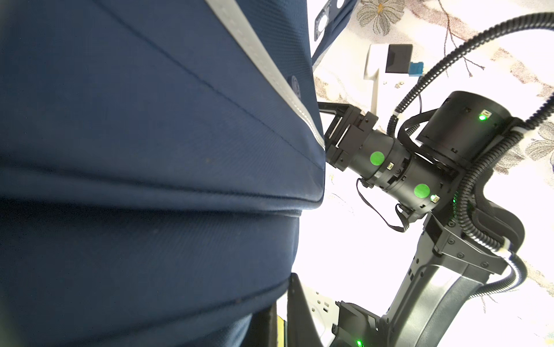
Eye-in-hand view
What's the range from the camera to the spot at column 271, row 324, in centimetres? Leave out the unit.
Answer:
6.4
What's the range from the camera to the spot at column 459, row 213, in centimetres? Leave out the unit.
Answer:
19.2
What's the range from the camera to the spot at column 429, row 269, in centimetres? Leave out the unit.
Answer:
21.9
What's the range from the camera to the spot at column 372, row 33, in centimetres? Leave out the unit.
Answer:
49.2
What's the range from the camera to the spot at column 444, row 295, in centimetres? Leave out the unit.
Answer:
22.1
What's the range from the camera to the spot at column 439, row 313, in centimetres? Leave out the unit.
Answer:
22.8
